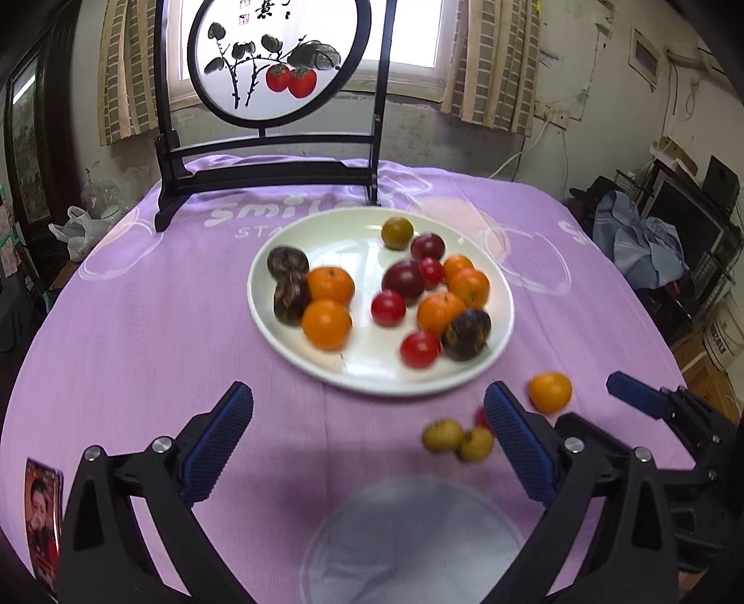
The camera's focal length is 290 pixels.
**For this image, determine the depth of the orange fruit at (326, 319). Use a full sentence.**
The z-distance from the camera to the orange fruit at (326, 319) is 21.3cm.

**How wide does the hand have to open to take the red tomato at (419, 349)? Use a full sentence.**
The red tomato at (419, 349) is approximately 3.0cm in width.

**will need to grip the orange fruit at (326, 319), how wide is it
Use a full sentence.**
The orange fruit at (326, 319) measures 3.8cm across.

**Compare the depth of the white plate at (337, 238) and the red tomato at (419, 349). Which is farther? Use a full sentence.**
Between the red tomato at (419, 349) and the white plate at (337, 238), the one that lies farther from the camera is the white plate.

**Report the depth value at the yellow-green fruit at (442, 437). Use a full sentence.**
The yellow-green fruit at (442, 437) appears at a camera distance of 17.6cm.

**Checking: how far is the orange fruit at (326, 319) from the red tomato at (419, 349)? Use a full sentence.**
The distance separating the orange fruit at (326, 319) and the red tomato at (419, 349) is roughly 7.4cm.

